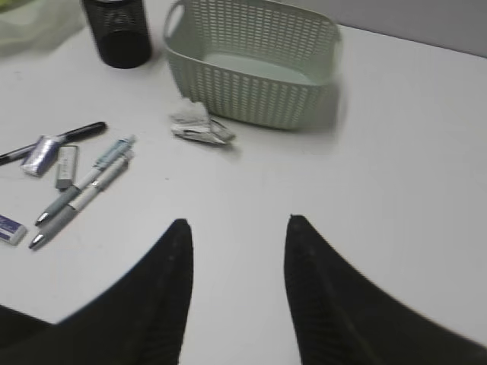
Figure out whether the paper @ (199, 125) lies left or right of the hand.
left
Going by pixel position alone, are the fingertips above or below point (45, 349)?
above
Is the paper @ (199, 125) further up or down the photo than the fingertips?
up
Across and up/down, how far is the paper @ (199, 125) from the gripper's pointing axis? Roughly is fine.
left 4 cm, then down 7 cm
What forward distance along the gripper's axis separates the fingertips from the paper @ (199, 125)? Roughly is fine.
33 cm
